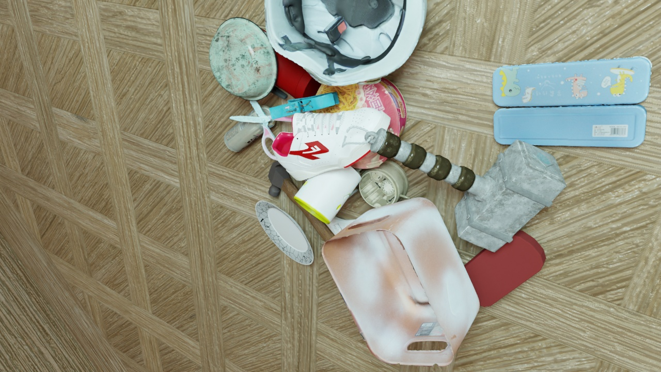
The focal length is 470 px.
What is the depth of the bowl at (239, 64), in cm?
89.2
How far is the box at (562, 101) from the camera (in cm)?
70.0
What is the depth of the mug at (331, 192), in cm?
88.0
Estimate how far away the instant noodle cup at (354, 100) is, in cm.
86.4
